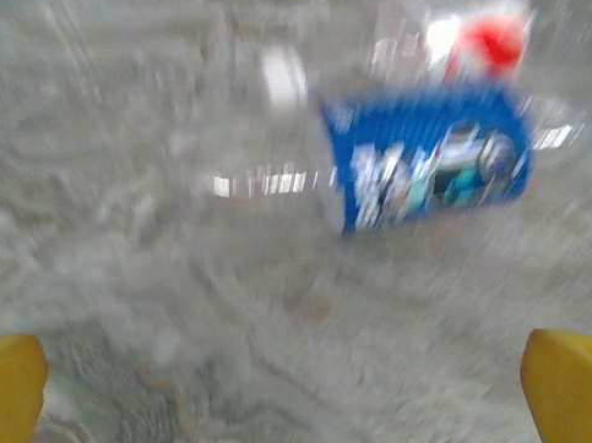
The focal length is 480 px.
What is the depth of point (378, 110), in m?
0.19
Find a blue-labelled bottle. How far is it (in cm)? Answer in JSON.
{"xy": [428, 160], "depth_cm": 18.3}
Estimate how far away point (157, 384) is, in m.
0.19
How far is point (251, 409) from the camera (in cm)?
18.5
